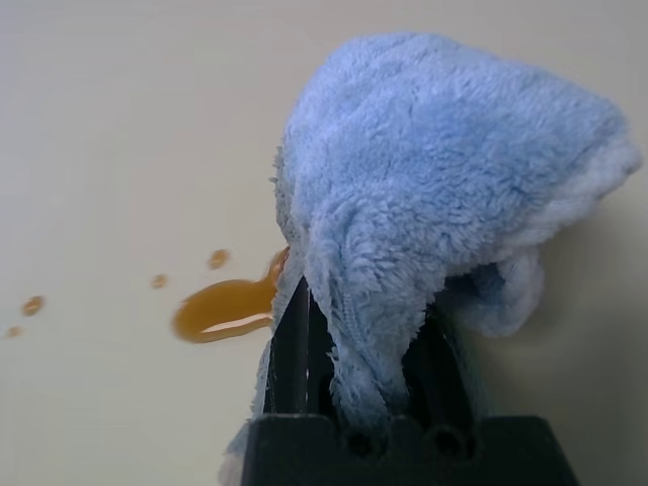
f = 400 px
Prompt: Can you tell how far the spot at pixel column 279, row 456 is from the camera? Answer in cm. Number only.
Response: 5.7

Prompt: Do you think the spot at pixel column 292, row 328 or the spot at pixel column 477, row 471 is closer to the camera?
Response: spot at pixel column 477, row 471

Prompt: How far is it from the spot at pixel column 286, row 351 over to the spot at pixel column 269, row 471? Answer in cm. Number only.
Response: 2.7

